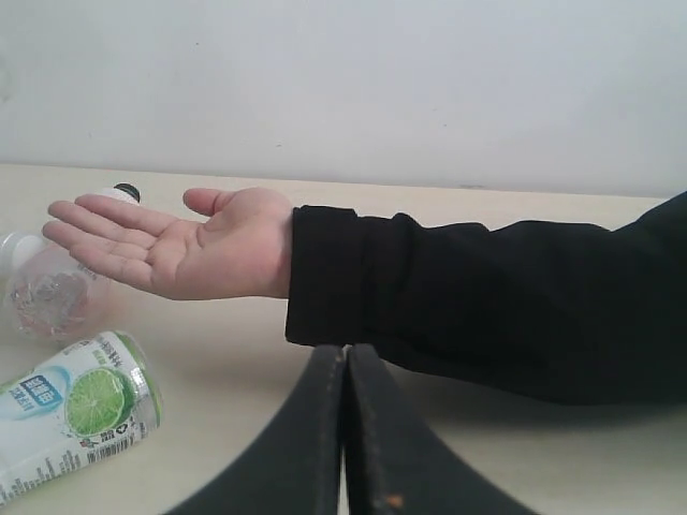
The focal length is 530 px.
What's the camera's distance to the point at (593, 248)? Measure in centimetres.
30.2 cm

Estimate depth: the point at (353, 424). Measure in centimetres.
9.5 cm

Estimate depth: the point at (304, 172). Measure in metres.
0.675 m

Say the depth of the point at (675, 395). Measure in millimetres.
312 mm

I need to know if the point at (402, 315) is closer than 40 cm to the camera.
yes

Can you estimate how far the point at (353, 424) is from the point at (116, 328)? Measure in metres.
0.384 m

